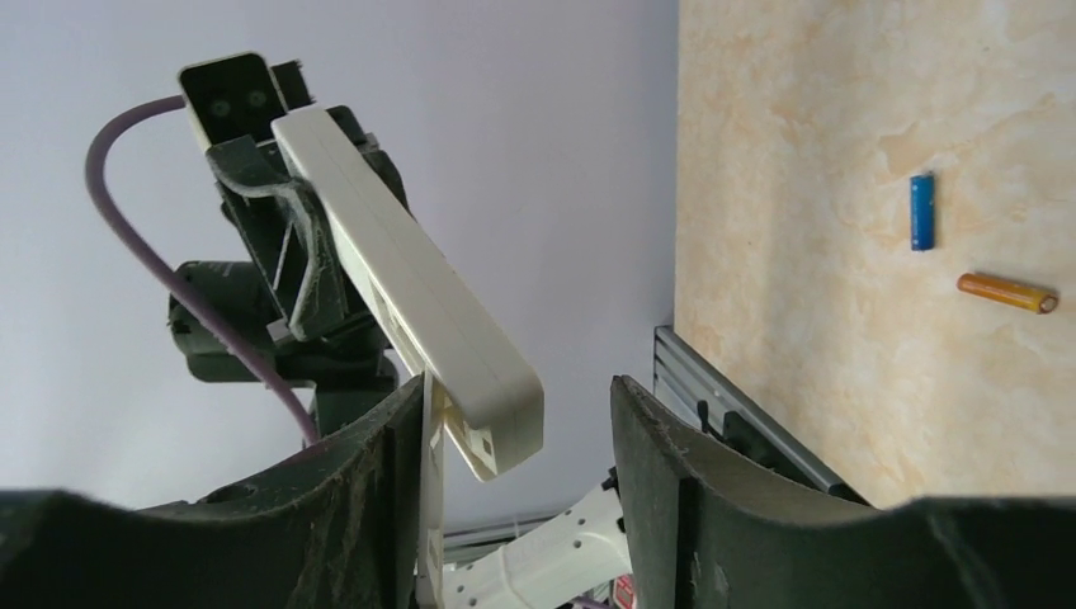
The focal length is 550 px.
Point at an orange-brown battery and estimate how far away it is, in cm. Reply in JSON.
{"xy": [1010, 292], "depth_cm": 26.5}
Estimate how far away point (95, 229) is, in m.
0.600
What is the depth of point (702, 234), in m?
0.597
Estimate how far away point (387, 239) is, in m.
0.152
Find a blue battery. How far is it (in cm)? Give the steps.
Pixel: (920, 180)
Endpoints: (922, 174), (922, 250)
Span in the image = 250 − 174 = 76 px
Physical span ≈ 4.3 cm
Distance = focal length × physical span ÷ span in the image = 550 × 4.3 ÷ 76 = 31.1 cm
